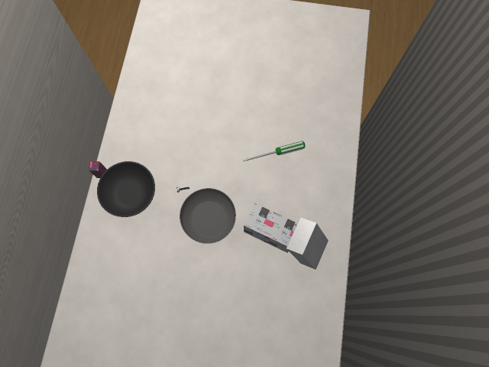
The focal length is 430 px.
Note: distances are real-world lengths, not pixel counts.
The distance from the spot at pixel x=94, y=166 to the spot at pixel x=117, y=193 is 8cm.
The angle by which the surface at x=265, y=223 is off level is 0 degrees.
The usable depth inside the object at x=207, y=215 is 3cm.
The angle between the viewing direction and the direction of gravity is 17 degrees.
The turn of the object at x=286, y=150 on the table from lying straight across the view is 16 degrees.
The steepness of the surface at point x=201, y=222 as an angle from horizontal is 0 degrees.
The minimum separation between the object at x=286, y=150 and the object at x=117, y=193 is 20cm.
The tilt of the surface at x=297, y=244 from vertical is 65 degrees.
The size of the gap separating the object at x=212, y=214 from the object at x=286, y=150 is 9cm.
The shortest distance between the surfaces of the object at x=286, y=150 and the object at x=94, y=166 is 30cm.
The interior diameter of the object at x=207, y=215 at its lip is 11cm.
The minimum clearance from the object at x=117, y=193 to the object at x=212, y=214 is 6cm.
